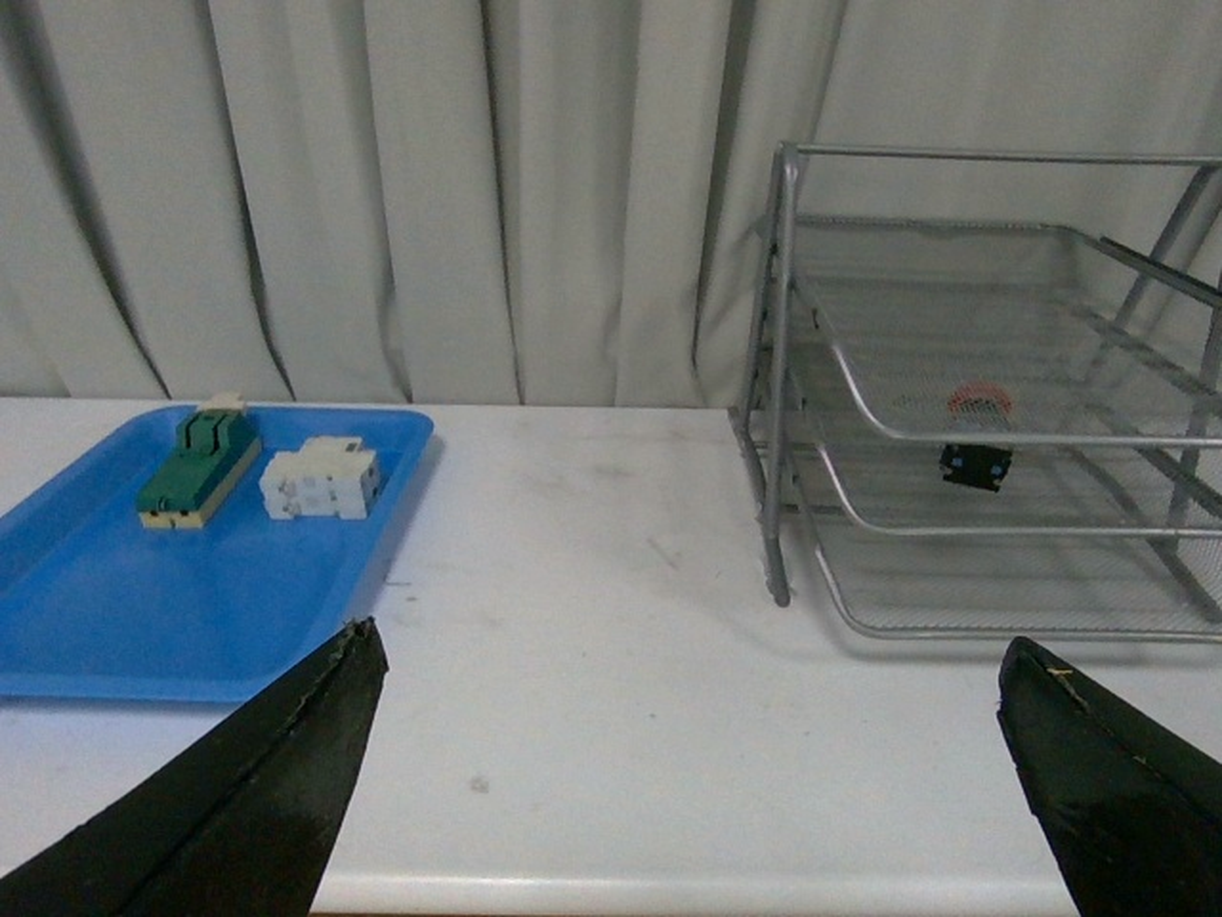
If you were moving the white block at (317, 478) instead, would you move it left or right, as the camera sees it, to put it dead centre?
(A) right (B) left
A
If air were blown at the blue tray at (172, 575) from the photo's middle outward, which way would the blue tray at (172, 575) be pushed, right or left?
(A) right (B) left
B
